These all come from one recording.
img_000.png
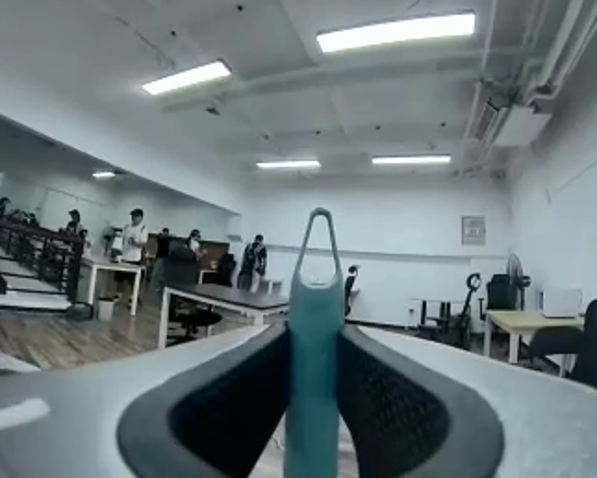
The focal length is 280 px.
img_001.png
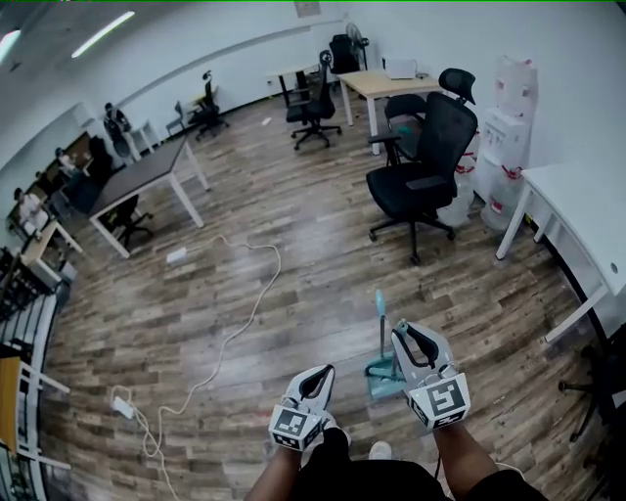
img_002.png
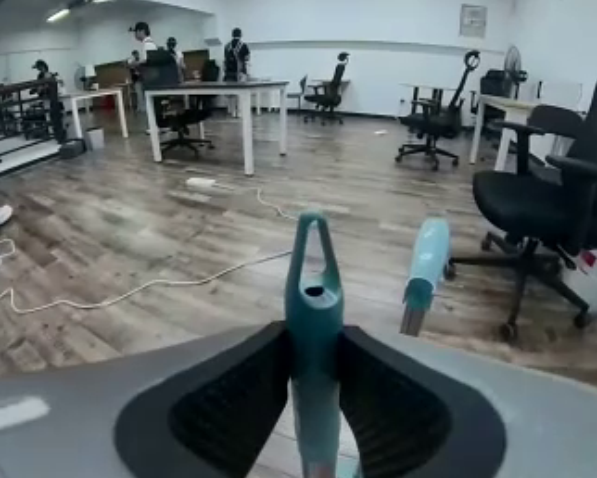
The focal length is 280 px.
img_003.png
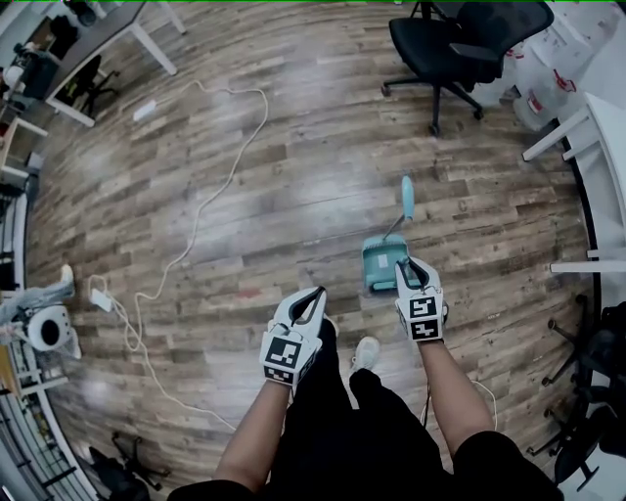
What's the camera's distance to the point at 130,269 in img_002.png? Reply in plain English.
The camera is separated from the point at 130,269 in img_002.png by 1.27 metres.
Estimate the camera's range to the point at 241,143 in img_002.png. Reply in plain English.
The photo places the point at 241,143 in img_002.png at a depth of 3.21 metres.
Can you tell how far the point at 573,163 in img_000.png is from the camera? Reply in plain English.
The point at 573,163 in img_000.png appears at a camera distance of 2.08 metres.
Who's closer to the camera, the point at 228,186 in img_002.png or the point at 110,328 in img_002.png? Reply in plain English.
Depth-wise, of the point at 228,186 in img_002.png and the point at 110,328 in img_002.png, the nearer is the point at 110,328 in img_002.png.
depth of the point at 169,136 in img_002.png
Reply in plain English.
Along the camera's viewing axis, the point at 169,136 in img_002.png is 3.48 metres out.
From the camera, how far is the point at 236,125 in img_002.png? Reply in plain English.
From the lens, the point at 236,125 in img_002.png is about 4.19 metres away.
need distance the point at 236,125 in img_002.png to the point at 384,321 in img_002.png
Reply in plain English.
Measured point to point, the point at 236,125 in img_002.png and the point at 384,321 in img_002.png are 4.03 metres apart.
